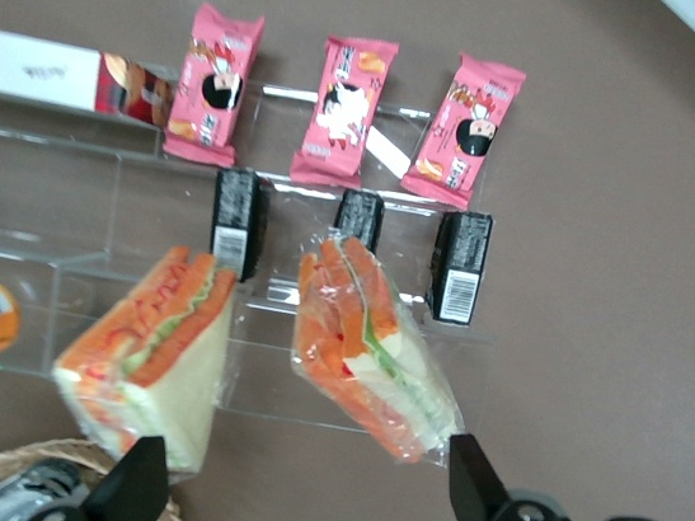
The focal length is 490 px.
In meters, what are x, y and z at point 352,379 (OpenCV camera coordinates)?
(0.002, 0.054, 0.223)

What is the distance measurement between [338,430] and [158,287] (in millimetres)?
272

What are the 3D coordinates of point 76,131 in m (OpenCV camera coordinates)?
(-0.250, -0.119, 0.450)

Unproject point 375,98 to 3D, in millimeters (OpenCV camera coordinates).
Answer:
(22, -126, 383)

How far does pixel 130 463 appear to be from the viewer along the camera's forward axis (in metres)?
0.118

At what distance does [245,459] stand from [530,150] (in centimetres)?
40.3

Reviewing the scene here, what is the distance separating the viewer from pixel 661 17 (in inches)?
17.55

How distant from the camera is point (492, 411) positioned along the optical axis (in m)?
0.472

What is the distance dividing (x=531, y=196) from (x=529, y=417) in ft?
0.699

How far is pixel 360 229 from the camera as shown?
31.4 centimetres

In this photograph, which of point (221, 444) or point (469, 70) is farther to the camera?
point (221, 444)

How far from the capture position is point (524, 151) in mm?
454

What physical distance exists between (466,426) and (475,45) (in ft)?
1.170

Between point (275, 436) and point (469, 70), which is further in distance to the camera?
point (275, 436)

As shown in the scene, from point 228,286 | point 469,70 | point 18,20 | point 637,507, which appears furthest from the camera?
point 637,507

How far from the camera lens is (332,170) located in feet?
1.284

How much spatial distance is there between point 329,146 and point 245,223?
0.359ft

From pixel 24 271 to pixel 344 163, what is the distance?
0.323m

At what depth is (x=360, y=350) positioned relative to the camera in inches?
8.23

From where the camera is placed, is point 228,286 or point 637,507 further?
point 637,507

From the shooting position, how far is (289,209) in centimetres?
45.5

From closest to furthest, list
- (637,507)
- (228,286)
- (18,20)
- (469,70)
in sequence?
(228,286) → (469,70) → (18,20) → (637,507)

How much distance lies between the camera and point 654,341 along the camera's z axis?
0.466 m
